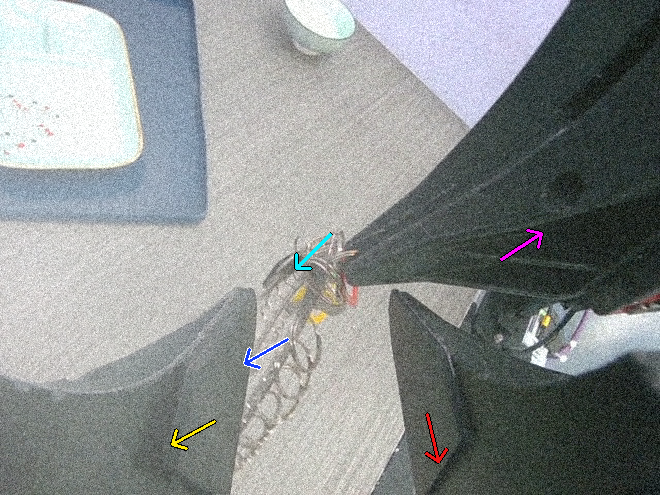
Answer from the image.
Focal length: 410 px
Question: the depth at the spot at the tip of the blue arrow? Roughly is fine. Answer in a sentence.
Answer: In camera coordinates, the spot at the tip of the blue arrow has a depth of 129mm.

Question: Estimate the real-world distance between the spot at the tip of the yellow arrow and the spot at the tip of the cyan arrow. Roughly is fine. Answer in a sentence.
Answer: The 3D distance between the spot at the tip of the yellow arrow and the spot at the tip of the cyan arrow comes to 94mm.

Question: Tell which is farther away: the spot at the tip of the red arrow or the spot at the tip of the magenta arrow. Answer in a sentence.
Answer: Looking at the spot at the tip of the red arrow and the spot at the tip of the magenta arrow, the one further back is the spot at the tip of the magenta arrow.

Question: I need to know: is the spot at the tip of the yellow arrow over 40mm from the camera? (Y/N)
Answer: Y.

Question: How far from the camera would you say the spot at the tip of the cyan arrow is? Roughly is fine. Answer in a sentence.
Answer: The spot at the tip of the cyan arrow appears at a camera distance of 159mm.

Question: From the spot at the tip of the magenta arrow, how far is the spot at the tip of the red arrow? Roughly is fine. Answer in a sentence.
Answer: The real-world distance between the spot at the tip of the magenta arrow and the spot at the tip of the red arrow is approximately 73mm.

